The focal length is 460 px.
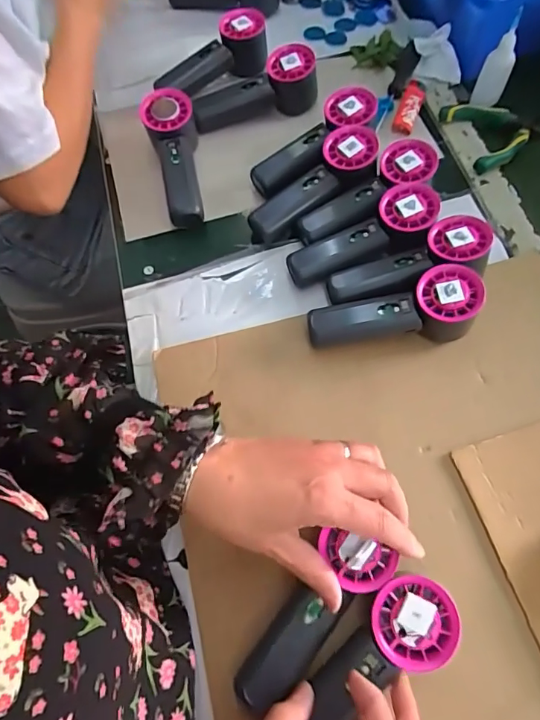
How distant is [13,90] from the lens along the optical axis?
0.439 meters

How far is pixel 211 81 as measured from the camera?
1.975 ft

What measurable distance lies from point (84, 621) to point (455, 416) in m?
0.329

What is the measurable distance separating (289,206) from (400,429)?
0.257 m

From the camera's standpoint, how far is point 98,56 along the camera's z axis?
62.5cm

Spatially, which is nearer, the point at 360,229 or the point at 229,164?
the point at 360,229

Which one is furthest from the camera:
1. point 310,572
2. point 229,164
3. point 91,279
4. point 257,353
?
point 91,279

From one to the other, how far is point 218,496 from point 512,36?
1.919 feet

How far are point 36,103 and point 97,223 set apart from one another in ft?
0.808

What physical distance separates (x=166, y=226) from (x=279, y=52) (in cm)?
24.7

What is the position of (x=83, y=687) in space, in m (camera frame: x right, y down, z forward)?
(-0.074, 0.132, 0.188)

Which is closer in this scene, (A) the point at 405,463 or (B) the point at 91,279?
(A) the point at 405,463

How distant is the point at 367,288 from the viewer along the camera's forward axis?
0.439m

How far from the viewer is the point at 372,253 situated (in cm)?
45.1

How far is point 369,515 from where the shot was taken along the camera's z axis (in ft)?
0.956

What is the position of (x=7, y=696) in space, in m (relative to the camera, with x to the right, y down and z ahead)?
(-0.092, 0.119, 0.166)

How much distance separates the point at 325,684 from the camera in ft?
1.025

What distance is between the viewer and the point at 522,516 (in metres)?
0.367

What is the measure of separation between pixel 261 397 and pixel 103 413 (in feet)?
0.516

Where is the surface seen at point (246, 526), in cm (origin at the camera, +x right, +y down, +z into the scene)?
(-1.4, 10.4, 28.8)

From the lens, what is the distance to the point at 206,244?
518 mm

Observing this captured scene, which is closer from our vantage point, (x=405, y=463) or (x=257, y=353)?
(x=405, y=463)

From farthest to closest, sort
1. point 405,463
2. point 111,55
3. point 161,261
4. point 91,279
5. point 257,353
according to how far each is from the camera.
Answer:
point 91,279, point 111,55, point 161,261, point 257,353, point 405,463
